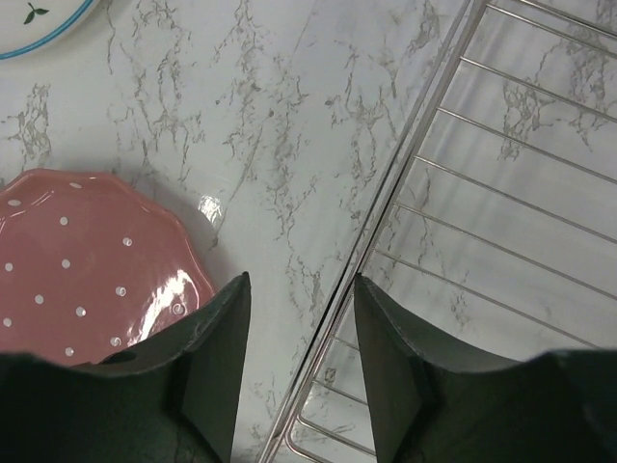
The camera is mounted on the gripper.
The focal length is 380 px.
Compute the depth of point (x=221, y=420) in camera coordinates.

Approx. 9.8 cm.

Compute the depth of the pink plate seen at (x=87, y=260) in camera coordinates.

Approx. 25.6 cm.

Compute the depth of point (x=244, y=92) in camera coordinates.

Approx. 24.8 cm.

Compute the depth of point (x=144, y=245) in camera coordinates.

Approx. 25.1 cm.

Compute the depth of point (x=459, y=422) in camera coordinates.

Approx. 5.5 cm.

Compute the depth of point (x=431, y=68) in camera coordinates.

Approx. 23.8 cm.

